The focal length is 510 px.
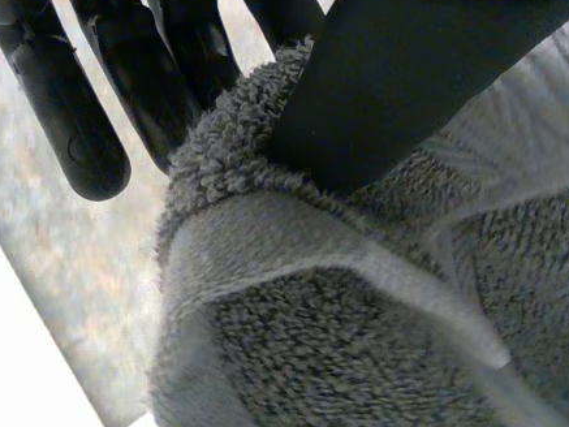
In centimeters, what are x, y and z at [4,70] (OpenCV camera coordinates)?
(-36.1, -18.4, 62.2)

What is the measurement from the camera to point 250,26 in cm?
64.5

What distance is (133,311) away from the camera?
0.69m

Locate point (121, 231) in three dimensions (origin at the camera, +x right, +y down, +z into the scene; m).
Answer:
(-0.218, 0.023, 0.672)

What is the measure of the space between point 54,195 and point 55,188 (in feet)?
0.04

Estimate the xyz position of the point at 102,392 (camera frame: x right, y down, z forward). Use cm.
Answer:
(-25.2, 24.8, 70.2)

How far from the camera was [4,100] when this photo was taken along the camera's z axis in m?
0.63

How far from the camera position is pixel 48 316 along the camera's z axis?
677 millimetres

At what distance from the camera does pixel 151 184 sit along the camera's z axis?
66.6 centimetres

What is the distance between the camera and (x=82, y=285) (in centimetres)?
67.7

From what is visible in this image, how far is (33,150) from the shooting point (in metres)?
0.64

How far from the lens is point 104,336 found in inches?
27.23

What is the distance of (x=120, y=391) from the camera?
706 millimetres

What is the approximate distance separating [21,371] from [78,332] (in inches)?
4.33
